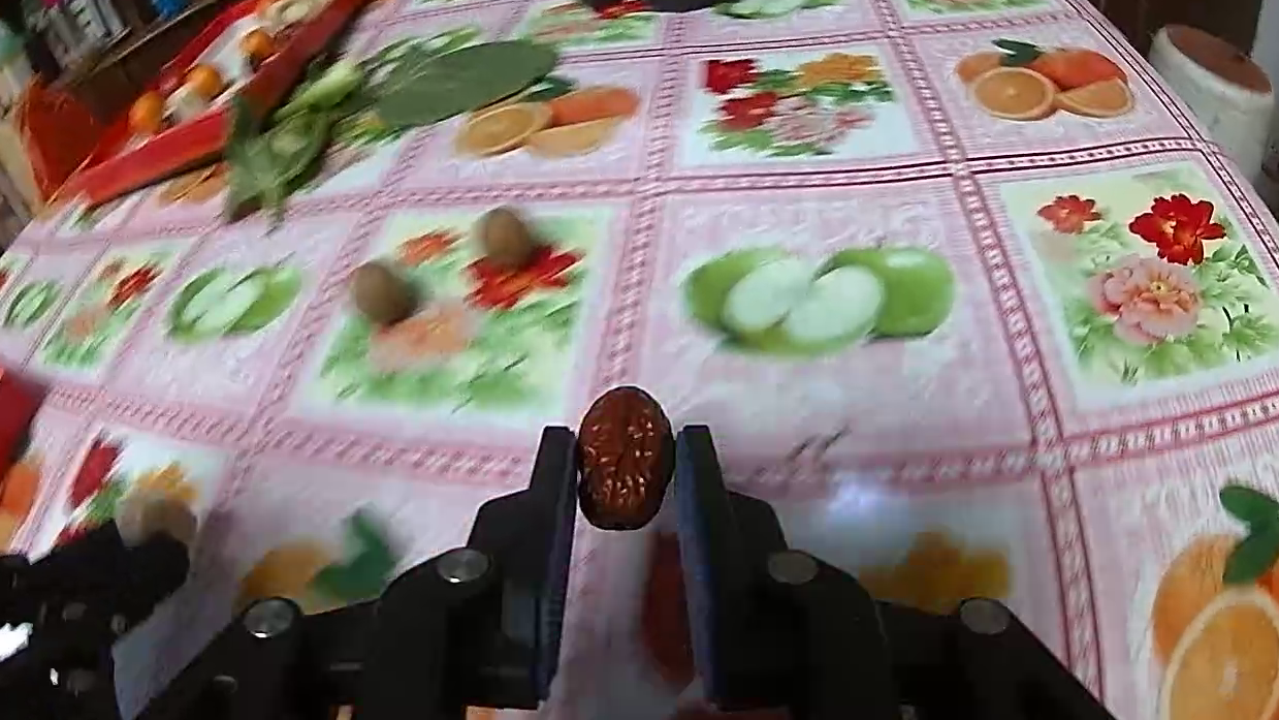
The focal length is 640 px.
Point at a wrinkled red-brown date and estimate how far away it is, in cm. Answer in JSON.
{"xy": [624, 455], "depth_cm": 11.0}
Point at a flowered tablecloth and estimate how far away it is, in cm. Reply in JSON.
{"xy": [835, 455], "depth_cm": 15.3}
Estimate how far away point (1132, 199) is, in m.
0.176
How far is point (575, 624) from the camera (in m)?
0.136
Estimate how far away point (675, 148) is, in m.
0.261
